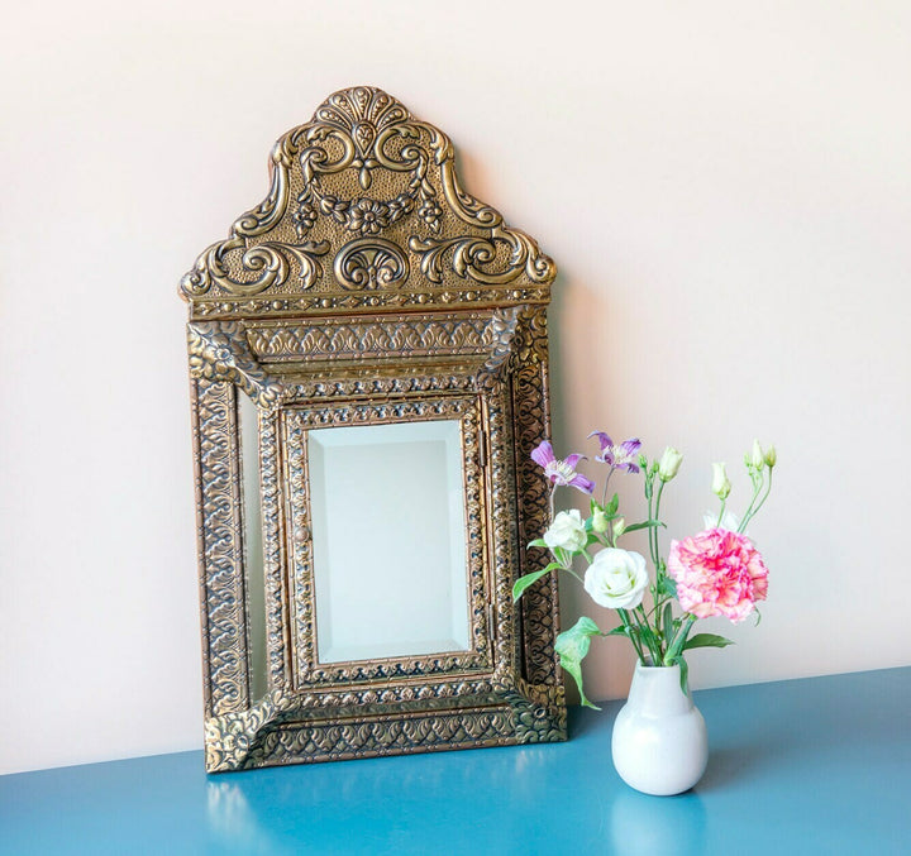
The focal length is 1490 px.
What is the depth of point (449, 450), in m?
1.13
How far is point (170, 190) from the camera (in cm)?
112.8
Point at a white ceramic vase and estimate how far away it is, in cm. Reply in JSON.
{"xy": [659, 735], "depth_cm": 103.7}
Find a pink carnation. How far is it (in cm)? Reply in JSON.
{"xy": [718, 574], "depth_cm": 100.0}
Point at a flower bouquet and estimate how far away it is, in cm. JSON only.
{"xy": [675, 578], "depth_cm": 102.2}
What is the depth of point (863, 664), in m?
1.26
